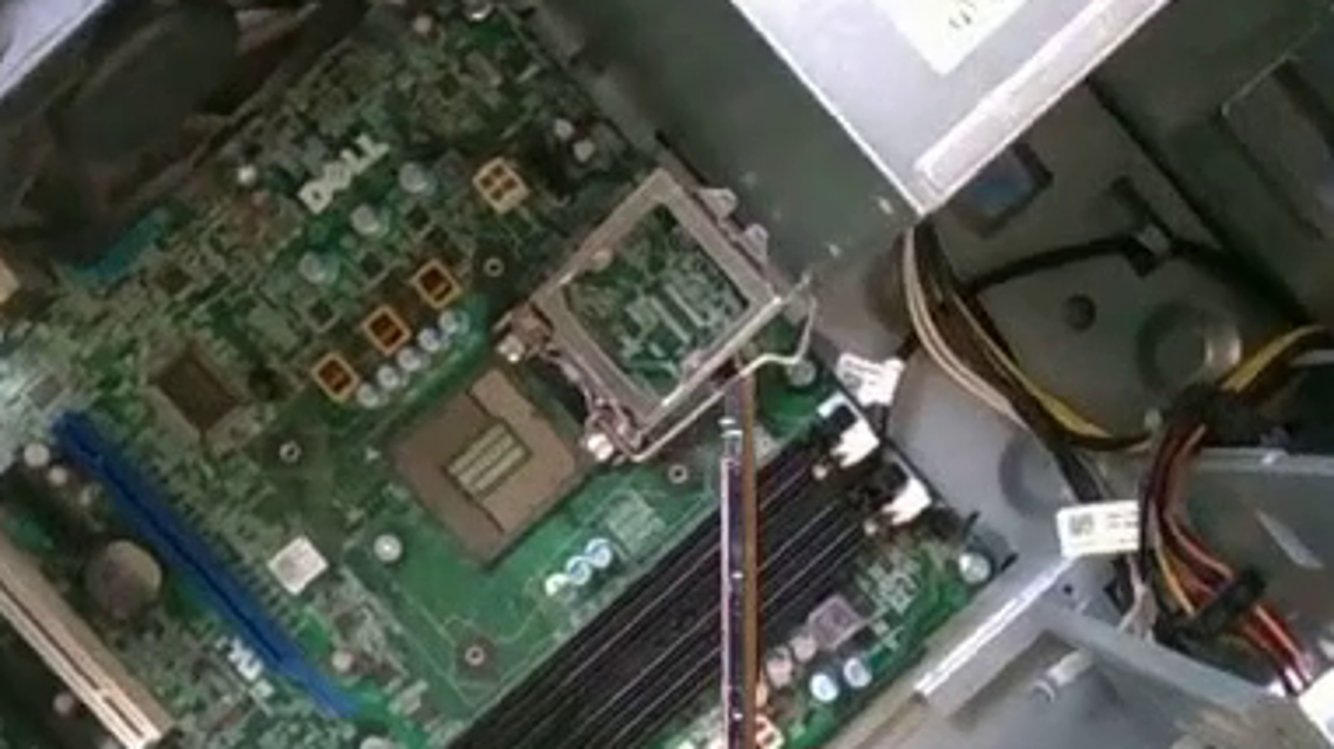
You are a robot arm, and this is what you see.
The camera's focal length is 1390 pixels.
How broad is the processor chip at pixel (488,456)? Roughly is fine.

My estimate is 0.04 m.

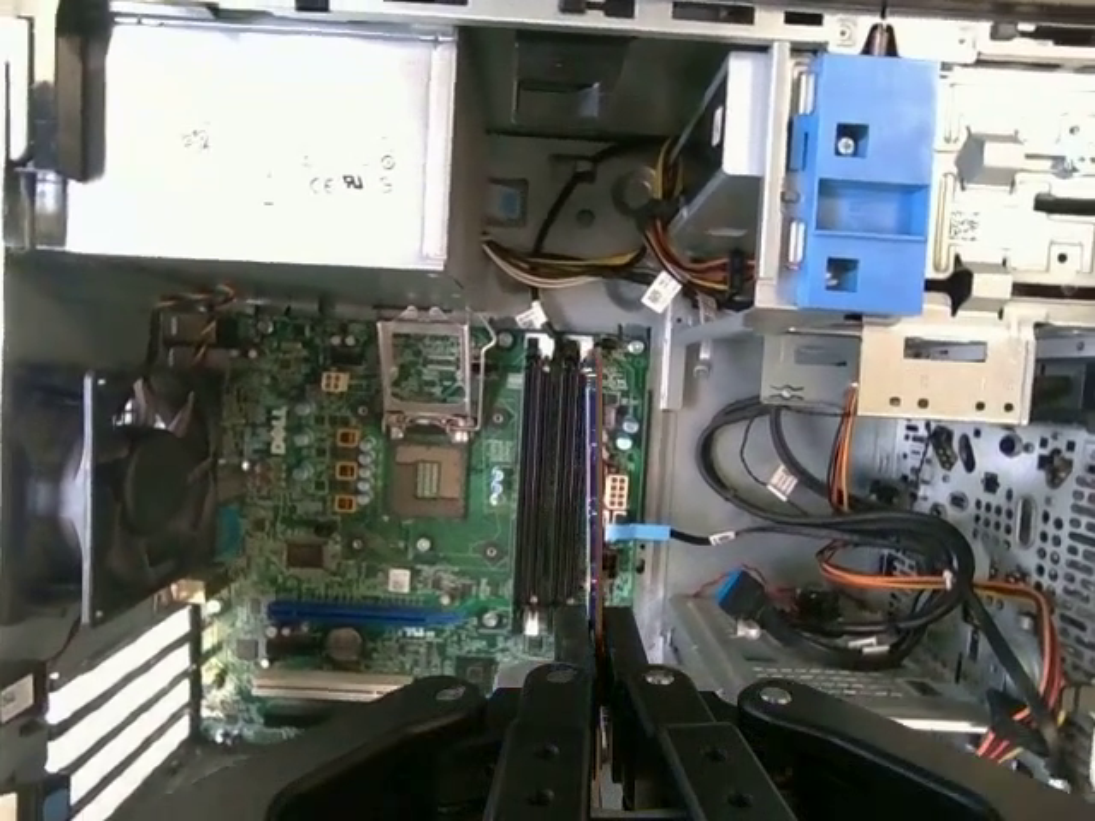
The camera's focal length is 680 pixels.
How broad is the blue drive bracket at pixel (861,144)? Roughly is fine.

My estimate is 0.05 m.

